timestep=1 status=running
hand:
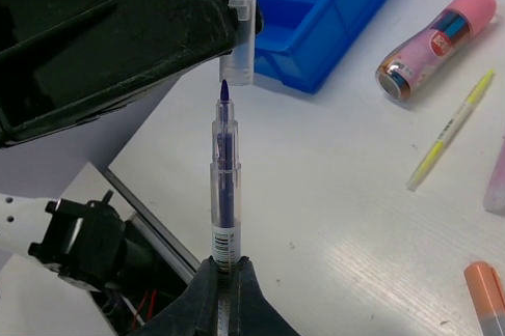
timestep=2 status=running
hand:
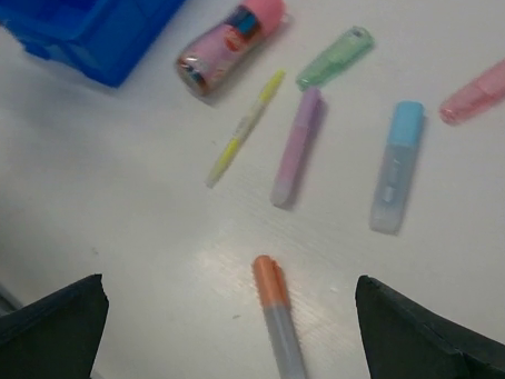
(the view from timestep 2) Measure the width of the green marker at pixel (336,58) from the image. Best guess: 2.8 cm.
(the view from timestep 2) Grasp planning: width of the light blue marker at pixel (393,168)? It measures about 2.6 cm.
